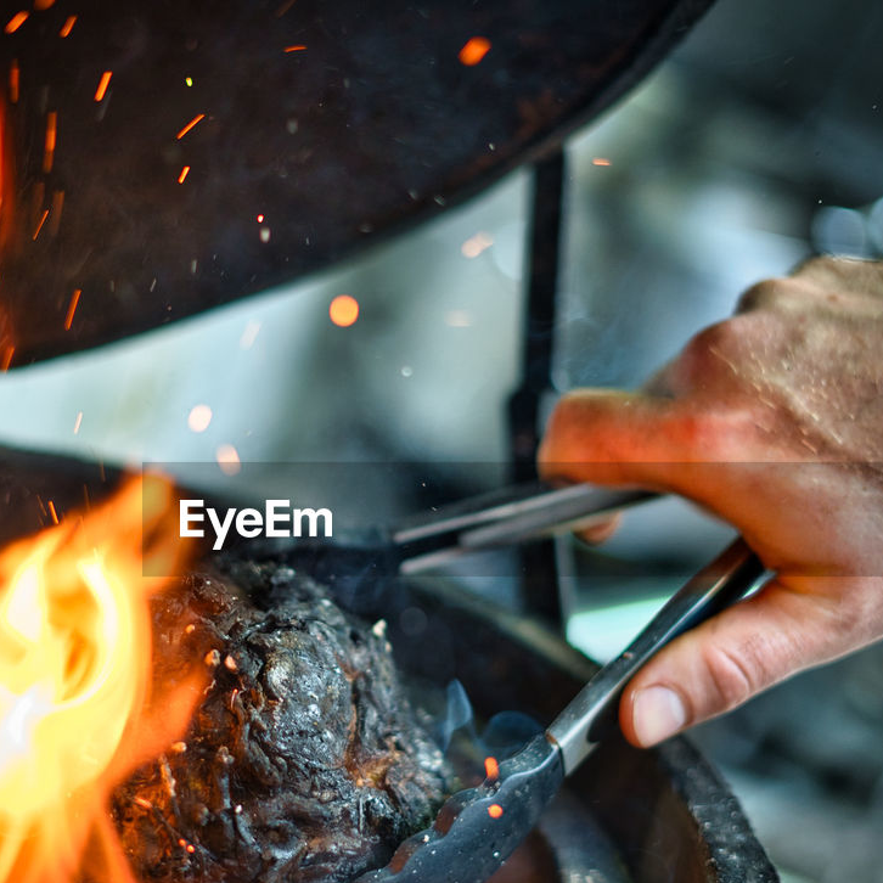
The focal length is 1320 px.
how far away is the metal post from the camera in this shot
Report lengths in metres. -> 0.577
